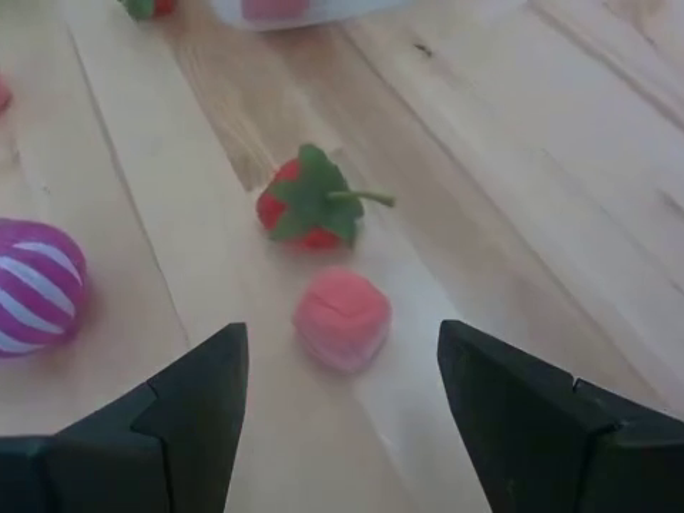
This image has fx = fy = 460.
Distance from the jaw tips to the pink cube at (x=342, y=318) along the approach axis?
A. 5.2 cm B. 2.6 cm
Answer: B.
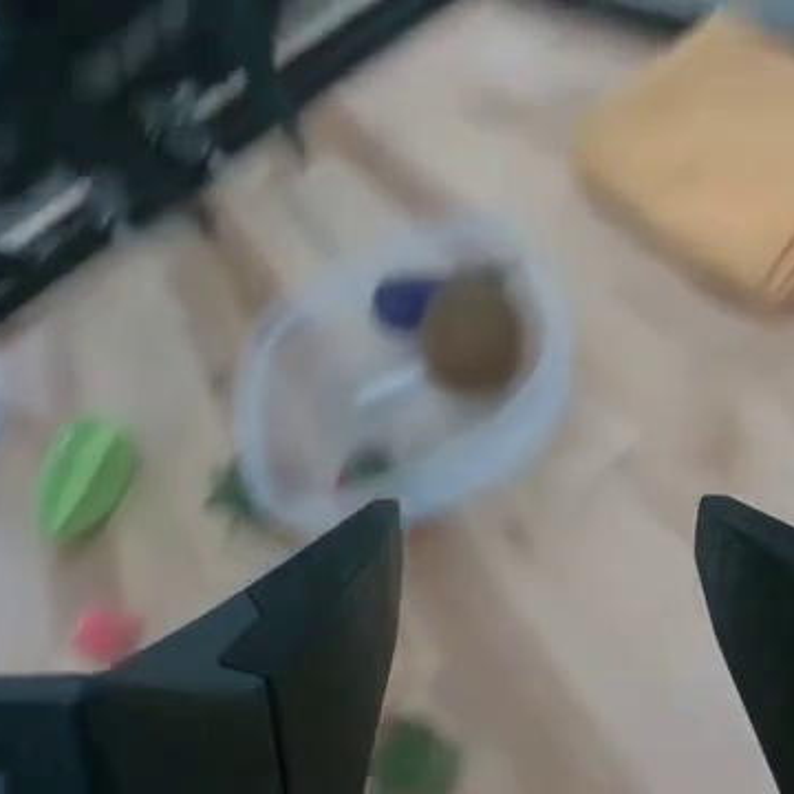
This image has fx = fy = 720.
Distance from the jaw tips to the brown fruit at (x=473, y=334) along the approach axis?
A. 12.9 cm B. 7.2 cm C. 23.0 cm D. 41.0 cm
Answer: C.
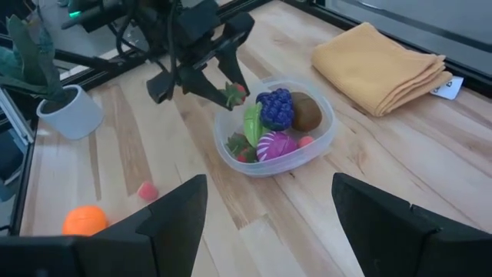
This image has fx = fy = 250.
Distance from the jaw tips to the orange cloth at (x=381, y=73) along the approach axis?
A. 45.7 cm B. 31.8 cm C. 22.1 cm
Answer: B.
